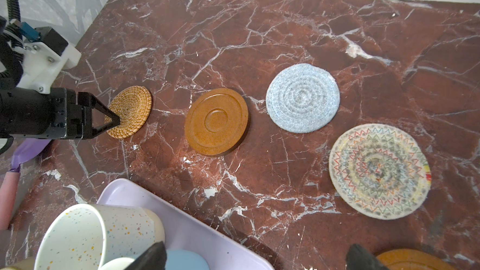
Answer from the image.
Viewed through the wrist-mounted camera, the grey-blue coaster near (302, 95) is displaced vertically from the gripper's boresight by 29 mm up.
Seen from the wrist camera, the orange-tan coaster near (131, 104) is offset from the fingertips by 234 mm to the left.
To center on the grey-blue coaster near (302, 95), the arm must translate right.
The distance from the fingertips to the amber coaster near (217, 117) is 231 mm.
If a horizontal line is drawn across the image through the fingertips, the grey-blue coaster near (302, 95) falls above it.
